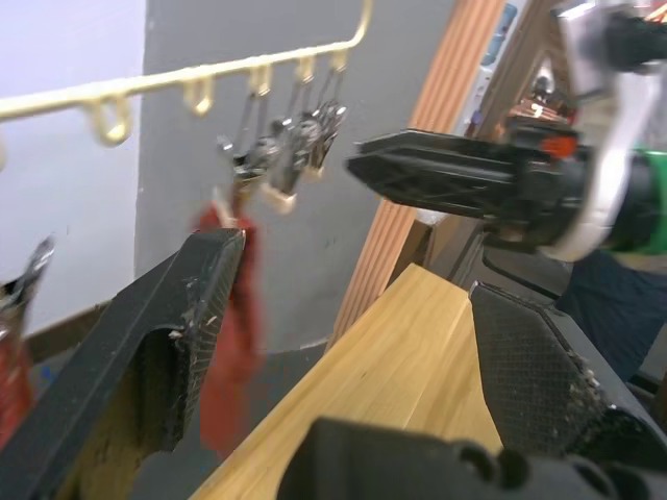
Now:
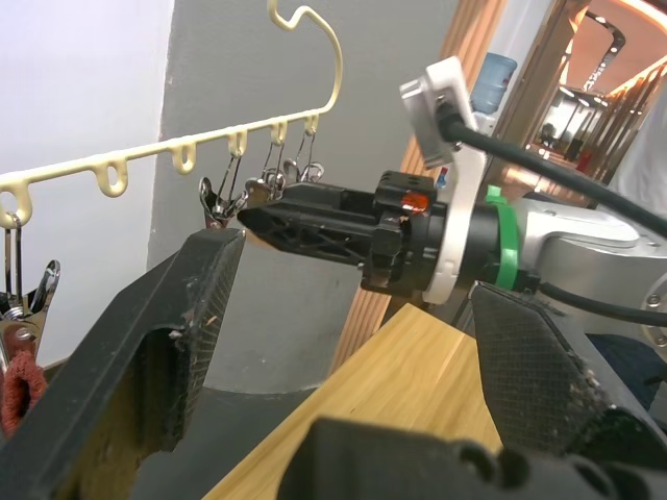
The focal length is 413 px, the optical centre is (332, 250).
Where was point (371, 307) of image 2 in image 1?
[378, 266]
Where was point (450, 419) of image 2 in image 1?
[461, 382]
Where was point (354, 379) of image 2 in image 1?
[362, 343]
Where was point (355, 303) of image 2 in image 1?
[361, 262]
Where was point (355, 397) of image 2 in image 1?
[365, 361]
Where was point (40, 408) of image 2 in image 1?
on the gripper
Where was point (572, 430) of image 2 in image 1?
on the gripper
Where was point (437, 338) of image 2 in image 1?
[443, 299]
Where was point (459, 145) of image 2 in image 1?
moved
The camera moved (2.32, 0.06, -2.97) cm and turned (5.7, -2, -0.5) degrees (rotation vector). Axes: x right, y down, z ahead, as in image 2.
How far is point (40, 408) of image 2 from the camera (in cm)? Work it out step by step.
Same point in image 1: it moves with the camera, so can't triangulate
Depth by eye ≈ 5.2 cm
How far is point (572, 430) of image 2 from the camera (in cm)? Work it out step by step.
Same point in image 1: it moves with the camera, so can't triangulate
Depth by eye ≈ 6.5 cm
